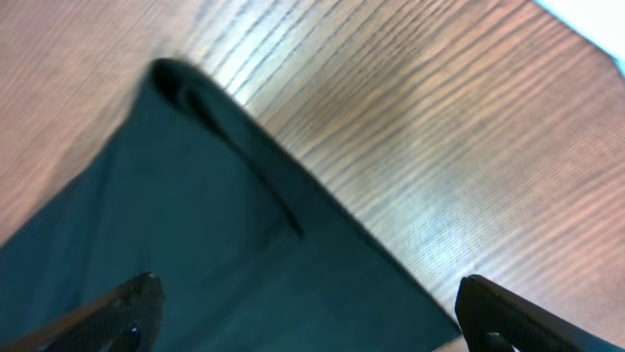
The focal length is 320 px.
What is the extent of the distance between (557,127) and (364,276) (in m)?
0.184

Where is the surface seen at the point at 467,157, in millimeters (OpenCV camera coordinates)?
(118, -12, 236)

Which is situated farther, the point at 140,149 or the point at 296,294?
the point at 296,294

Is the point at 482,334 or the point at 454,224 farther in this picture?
the point at 454,224

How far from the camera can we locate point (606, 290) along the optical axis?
27.2 centimetres

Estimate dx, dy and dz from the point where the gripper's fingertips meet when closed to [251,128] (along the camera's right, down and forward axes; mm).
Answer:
(-42, -68, 135)

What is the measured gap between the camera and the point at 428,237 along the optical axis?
10.12 inches

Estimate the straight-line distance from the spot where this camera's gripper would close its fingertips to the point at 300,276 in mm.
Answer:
182

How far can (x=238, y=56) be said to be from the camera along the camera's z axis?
21.5 cm

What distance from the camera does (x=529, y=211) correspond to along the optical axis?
0.818ft

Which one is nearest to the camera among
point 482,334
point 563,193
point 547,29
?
point 482,334

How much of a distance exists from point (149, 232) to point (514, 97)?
29.5cm

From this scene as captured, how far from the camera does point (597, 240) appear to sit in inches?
10.12

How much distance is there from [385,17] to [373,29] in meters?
0.011

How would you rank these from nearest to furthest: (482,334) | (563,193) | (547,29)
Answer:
(482,334), (547,29), (563,193)

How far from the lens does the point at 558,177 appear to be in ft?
0.789

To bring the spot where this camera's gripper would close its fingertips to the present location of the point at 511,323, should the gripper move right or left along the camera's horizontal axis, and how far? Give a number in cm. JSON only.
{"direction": "right", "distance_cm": 4.6}

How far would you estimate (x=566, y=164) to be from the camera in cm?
23.7

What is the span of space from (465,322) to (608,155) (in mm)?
237

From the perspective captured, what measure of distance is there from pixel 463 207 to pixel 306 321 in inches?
6.56

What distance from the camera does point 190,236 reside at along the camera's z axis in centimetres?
25.8

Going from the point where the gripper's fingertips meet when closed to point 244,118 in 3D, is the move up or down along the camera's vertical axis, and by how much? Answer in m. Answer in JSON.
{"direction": "up", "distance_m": 0.075}

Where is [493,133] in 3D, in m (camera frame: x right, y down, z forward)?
(0.134, -0.030, 0.230)

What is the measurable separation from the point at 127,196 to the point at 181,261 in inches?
2.70

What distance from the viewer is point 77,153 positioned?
0.237m

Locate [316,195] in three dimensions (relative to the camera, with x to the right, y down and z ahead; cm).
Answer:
(0.6, 1.6, 24.6)

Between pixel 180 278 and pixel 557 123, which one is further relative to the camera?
pixel 180 278
